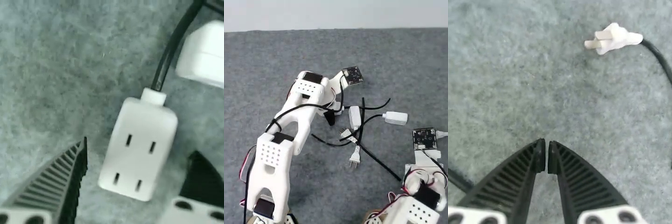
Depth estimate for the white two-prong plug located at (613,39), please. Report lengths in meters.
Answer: Approximately 0.150 meters
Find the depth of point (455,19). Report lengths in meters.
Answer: Approximately 0.136 meters
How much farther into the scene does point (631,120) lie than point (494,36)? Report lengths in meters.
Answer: Approximately 0.029 meters
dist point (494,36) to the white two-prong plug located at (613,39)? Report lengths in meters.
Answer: Approximately 0.083 meters
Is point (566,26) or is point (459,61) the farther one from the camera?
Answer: Point (566,26)
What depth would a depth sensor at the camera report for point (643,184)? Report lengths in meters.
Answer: Approximately 0.170 meters
